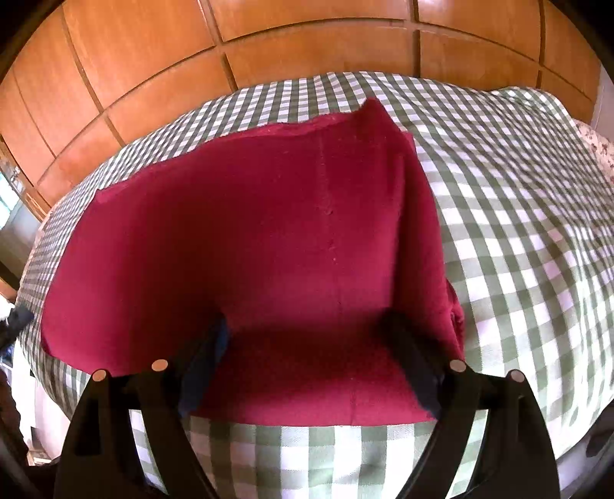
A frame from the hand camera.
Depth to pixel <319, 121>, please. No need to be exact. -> Around 187 millimeters.
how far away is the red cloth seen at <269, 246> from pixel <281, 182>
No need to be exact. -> Around 46 millimeters.
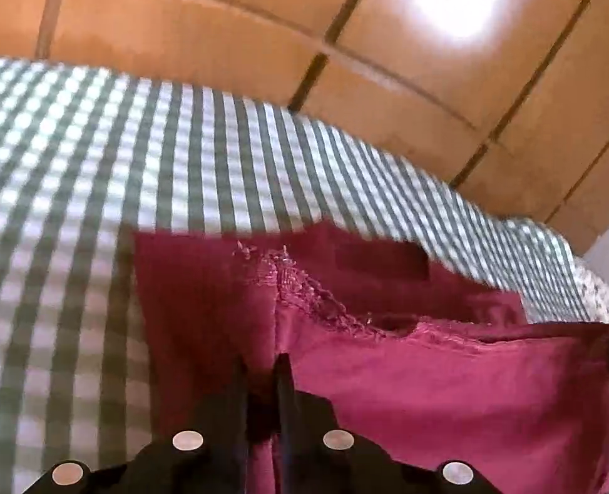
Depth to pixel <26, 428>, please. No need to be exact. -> Around 142 millimeters.
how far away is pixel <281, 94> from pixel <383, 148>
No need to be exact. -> Around 220 millimeters.
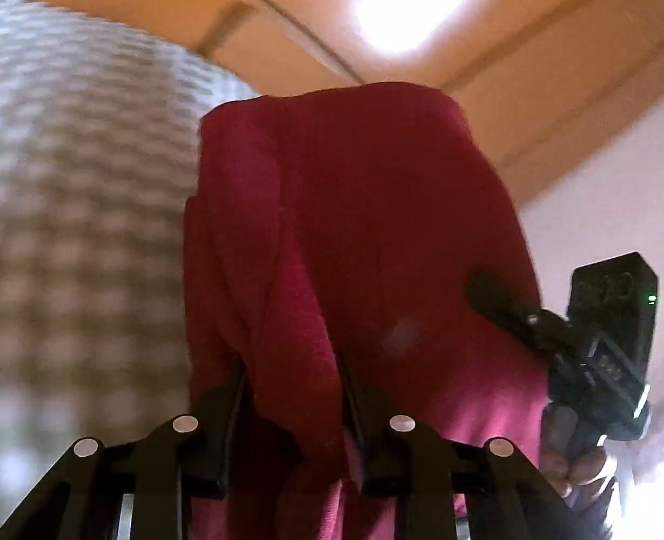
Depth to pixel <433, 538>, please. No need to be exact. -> Around 46 millimeters.
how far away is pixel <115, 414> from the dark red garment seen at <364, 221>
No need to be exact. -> Around 149 millimeters.
